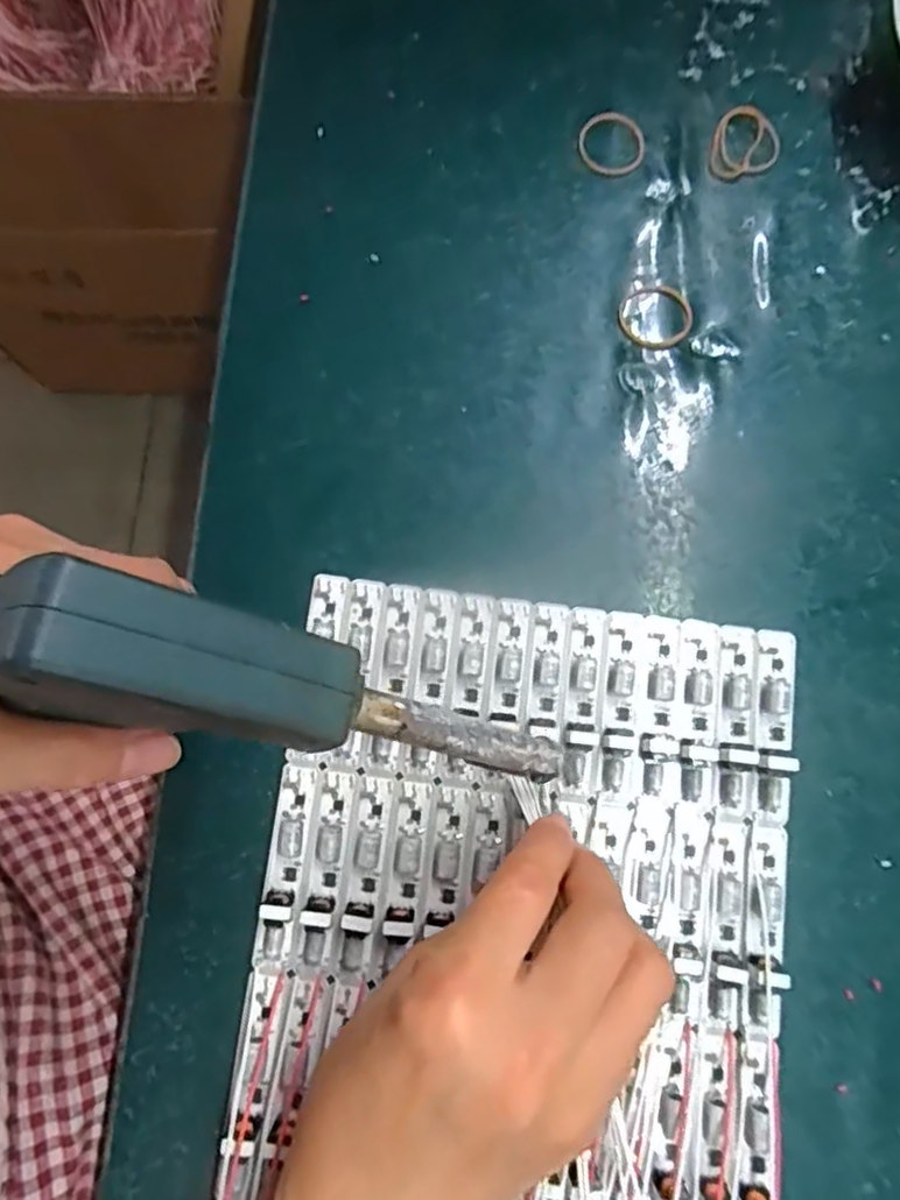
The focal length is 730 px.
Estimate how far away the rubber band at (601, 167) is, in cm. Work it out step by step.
Opposite edges: (576, 144), (645, 144)
Real size ≈ 3.2 cm
Size in pixels = 645 − 576 = 69 px
Distance = focal length × real size / size in pixels = 730 × 3.2 / 69 = 33.9 cm
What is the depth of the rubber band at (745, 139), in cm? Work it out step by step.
Opposite edges: (739, 105), (739, 180)
Real size ≈ 3.5 cm
Size in pixels = 180 − 105 = 75 px
Distance = focal length × real size / size in pixels = 730 × 3.5 / 75 = 34.1 cm
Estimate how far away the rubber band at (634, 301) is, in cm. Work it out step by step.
Opposite edges: (616, 317), (693, 317)
Real size ≈ 3.4 cm
Size in pixels = 693 − 616 = 77 px
Distance = focal length × real size / size in pixels = 730 × 3.4 / 77 = 32.2 cm
